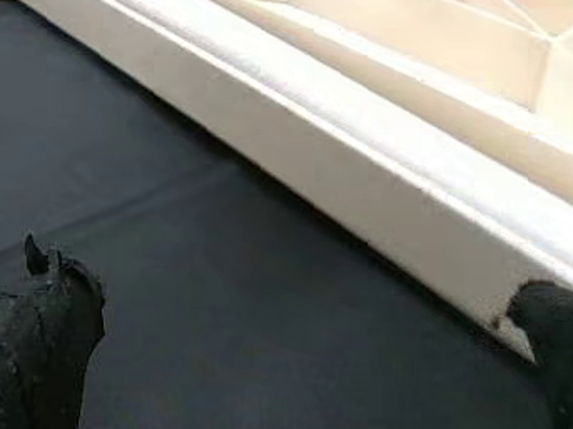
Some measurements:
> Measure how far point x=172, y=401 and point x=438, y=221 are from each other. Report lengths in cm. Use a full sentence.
The vector from point x=172, y=401 to point x=438, y=221 has a length of 9 centimetres.
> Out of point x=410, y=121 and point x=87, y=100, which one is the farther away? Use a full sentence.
Comparing how far point x=410, y=121 and point x=87, y=100 are from the camera, the farther is point x=87, y=100.
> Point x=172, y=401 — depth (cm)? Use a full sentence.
From the look of it, point x=172, y=401 is 19 centimetres from the camera.
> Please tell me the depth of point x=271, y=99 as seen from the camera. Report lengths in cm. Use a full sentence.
From the viewpoint of this photo, point x=271, y=99 is 23 centimetres away.
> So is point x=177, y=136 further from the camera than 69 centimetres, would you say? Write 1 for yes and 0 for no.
0
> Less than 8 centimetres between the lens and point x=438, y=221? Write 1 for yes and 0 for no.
0
